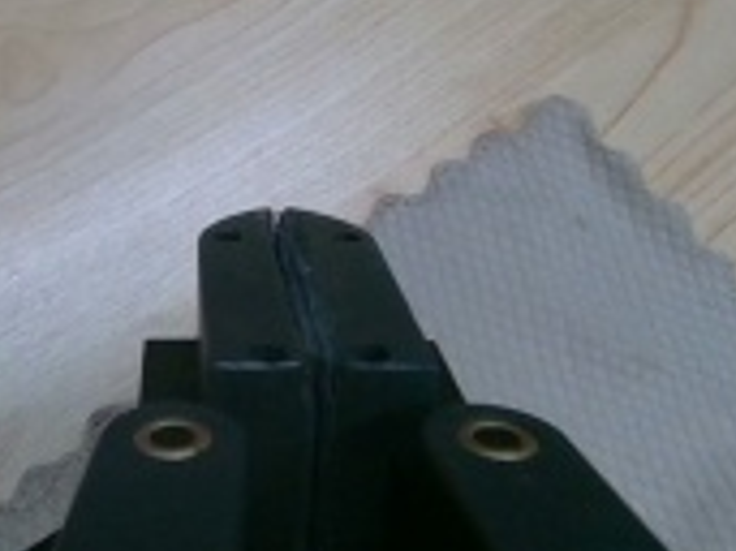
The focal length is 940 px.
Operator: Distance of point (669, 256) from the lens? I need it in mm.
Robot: 202 millimetres
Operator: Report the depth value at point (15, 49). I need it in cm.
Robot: 17.2 centimetres
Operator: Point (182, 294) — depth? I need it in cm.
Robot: 16.4 centimetres
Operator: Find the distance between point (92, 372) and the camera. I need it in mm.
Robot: 153 millimetres
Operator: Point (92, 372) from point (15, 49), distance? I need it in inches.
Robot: 2.6 inches
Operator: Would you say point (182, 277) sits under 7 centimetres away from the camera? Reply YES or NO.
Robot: NO
